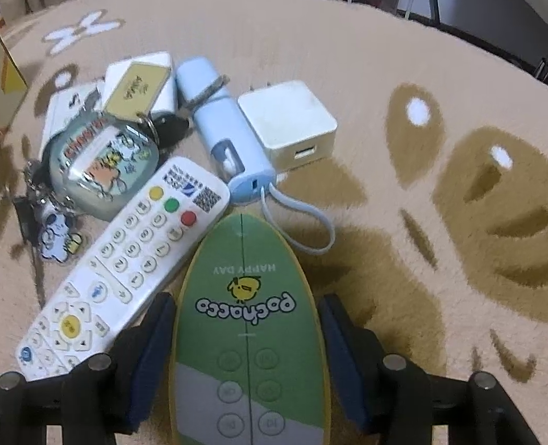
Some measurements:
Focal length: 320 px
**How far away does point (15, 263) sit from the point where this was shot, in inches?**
5.8 inches

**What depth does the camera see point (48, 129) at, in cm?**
17.7 centimeters

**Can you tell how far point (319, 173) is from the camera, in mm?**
183 millimeters

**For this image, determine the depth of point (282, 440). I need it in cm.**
8.7 centimeters

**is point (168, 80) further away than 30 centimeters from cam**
no

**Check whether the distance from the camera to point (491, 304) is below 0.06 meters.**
no

